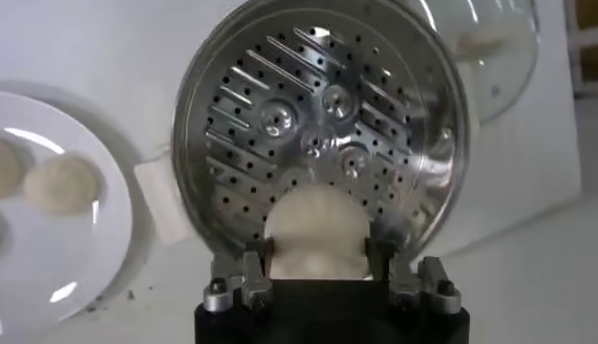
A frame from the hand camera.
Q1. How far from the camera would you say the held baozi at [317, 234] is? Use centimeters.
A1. about 23.2 centimeters

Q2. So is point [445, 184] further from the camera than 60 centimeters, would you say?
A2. nope

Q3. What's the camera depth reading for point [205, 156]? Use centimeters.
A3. about 35.6 centimeters

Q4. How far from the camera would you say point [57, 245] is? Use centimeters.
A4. about 47.7 centimeters

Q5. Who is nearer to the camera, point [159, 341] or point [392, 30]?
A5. point [392, 30]

